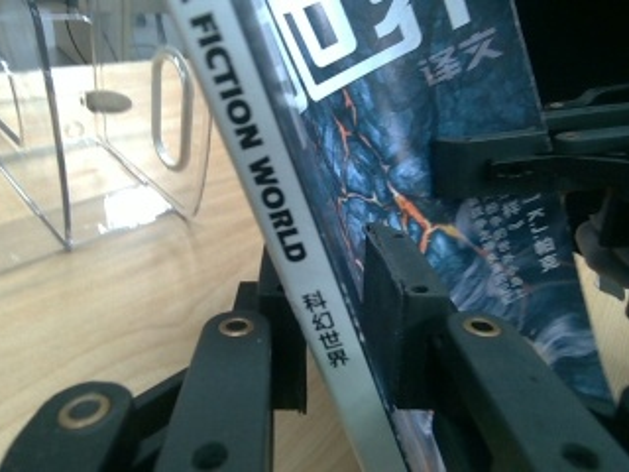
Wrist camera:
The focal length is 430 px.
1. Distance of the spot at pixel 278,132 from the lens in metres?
0.065m.
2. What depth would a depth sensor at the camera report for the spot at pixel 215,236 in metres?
0.304m.
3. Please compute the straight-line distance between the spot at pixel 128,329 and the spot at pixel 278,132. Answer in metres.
0.202m.
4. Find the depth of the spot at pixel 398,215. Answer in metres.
0.168m.
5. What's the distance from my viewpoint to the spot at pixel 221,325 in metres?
0.072m.
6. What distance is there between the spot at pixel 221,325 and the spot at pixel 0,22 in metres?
0.237m.
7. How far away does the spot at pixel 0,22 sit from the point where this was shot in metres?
0.210m.
